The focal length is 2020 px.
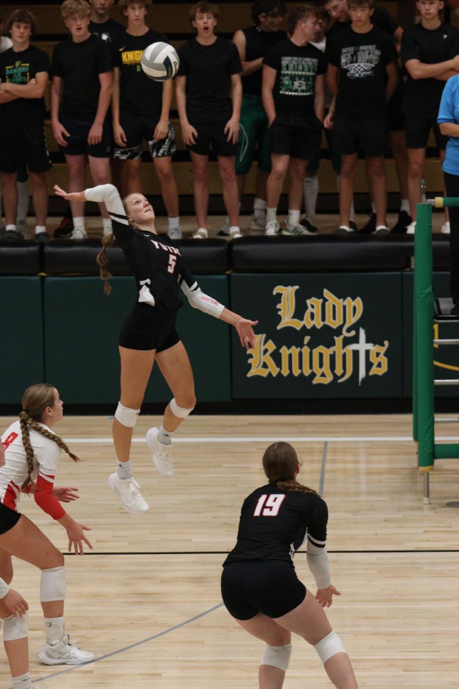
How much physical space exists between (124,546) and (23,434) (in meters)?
3.78

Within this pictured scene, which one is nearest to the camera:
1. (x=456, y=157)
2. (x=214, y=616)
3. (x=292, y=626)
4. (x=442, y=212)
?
(x=292, y=626)

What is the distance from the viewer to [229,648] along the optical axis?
9.68 m

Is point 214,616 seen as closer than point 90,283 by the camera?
Yes

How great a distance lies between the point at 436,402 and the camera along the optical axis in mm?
18797

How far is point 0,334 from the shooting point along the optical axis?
61.7ft

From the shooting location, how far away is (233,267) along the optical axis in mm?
18594

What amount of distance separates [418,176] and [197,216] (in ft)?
7.32

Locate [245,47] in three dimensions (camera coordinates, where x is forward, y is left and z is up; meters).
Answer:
(20.17, -0.16, 2.96)

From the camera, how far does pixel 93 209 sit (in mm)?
24250

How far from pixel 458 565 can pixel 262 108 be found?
9.47 m

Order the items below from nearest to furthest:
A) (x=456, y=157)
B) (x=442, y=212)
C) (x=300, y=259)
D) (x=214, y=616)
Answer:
1. (x=214, y=616)
2. (x=456, y=157)
3. (x=300, y=259)
4. (x=442, y=212)

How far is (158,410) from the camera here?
19.2 metres

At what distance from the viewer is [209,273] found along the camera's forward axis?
61.2 ft

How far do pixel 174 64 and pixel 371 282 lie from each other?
4.40 m

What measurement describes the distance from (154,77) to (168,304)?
286 cm

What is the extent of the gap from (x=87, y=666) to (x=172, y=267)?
3531 mm

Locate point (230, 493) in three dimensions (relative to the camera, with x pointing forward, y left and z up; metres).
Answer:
(14.39, -0.01, -1.06)

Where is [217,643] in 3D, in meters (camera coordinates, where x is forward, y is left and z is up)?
(9.78, 0.06, -1.45)

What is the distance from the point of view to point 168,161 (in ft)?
63.2

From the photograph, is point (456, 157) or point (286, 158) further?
point (286, 158)

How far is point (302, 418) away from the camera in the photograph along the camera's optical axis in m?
18.7

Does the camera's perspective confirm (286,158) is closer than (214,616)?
No
